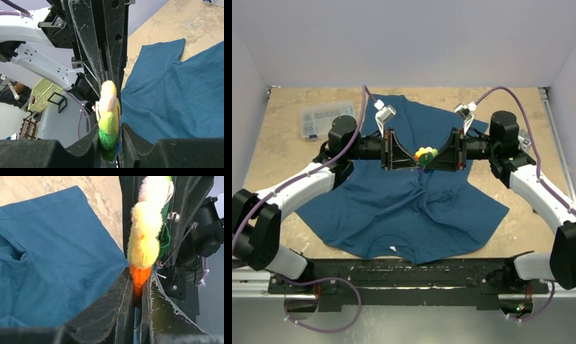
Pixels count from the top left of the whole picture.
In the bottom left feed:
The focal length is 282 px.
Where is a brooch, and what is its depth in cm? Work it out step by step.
Location: (147, 223)
Endpoints: (132, 224), (160, 231)
Span in pixels = sqrt((160 - 132)^2 + (231 - 224)^2) = 29 px
Real span ≈ 1.3 cm
Distance from the camera = focal length * real span / span in pixels = 282 * 1.3 / 29 = 12.6 cm
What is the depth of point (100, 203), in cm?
53.0
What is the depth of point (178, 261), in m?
0.554
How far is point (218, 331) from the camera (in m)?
0.578
